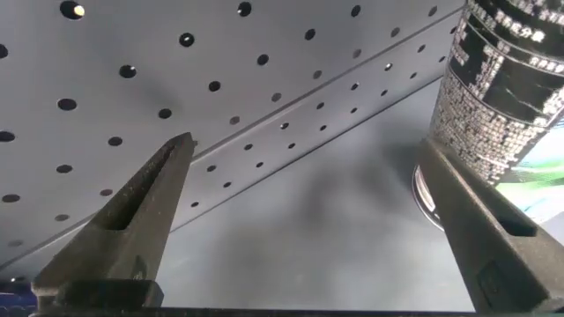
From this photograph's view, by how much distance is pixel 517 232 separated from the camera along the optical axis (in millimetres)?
85

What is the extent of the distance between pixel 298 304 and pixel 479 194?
116 mm

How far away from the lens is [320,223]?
0.609ft

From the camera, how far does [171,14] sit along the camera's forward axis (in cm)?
10.0

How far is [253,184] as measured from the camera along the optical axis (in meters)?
0.207

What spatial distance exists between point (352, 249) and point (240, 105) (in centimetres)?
10.7

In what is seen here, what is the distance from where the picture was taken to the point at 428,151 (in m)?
0.118

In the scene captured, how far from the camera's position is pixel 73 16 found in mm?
88

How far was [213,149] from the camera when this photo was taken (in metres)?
0.161

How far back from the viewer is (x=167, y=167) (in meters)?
0.101

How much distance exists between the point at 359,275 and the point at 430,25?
0.153 metres

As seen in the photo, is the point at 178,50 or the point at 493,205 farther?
the point at 178,50

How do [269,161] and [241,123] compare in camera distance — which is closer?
[241,123]

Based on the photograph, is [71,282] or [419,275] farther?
[419,275]

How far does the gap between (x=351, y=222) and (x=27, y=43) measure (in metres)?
0.171

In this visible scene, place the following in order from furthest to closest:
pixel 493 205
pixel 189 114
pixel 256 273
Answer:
pixel 256 273, pixel 189 114, pixel 493 205

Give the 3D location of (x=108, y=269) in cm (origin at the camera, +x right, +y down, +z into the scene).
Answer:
(-4.2, 2.6, 6.8)

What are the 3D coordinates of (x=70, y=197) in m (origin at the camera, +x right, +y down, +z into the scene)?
(-0.103, 0.018, 0.137)

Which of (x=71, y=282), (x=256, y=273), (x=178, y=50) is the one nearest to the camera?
(x=71, y=282)

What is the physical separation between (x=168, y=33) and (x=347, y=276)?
152mm

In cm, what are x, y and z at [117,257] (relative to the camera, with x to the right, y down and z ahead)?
(-4.2, 2.4, 7.2)

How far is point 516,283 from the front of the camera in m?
0.074

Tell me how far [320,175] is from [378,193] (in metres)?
0.040
